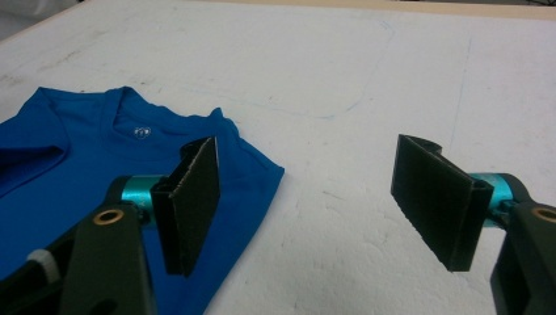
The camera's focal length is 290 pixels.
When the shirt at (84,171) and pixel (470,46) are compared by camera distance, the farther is pixel (470,46).
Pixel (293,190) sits 18.7 cm from the camera.
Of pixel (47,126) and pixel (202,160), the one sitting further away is pixel (47,126).
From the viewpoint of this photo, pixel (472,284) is 13.5 cm away.
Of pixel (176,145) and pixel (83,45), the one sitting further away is pixel (83,45).
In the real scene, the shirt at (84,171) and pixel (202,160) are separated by 18.5 cm, point to point.
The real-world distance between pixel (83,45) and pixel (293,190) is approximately 41.8 cm.
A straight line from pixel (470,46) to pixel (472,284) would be 22.5 cm long.
